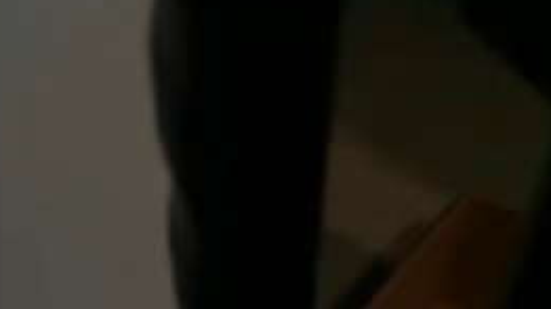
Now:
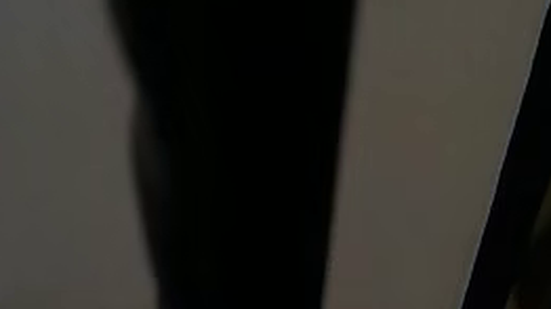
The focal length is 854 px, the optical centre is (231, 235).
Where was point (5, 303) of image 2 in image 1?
out of view
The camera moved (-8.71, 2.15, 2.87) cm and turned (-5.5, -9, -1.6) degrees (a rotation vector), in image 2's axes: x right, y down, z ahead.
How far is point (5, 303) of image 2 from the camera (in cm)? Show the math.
Same point in image 1: out of view, so can't triangulate
Depth ≈ 72.9 cm
